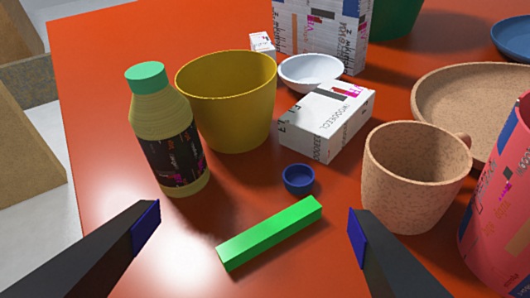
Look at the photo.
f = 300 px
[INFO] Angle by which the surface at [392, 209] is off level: 86°
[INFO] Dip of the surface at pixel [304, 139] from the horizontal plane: 90°
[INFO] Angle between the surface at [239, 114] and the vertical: 8°
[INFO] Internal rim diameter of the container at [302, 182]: 27 mm
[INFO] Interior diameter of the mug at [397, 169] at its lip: 67 mm
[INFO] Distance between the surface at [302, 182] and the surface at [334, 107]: 92 mm
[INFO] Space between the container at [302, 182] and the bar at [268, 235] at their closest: 14 mm
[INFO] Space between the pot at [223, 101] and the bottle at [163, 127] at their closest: 9 mm
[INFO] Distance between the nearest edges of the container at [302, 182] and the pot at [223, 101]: 52 mm
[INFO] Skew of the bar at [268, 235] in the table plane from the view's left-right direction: 31°
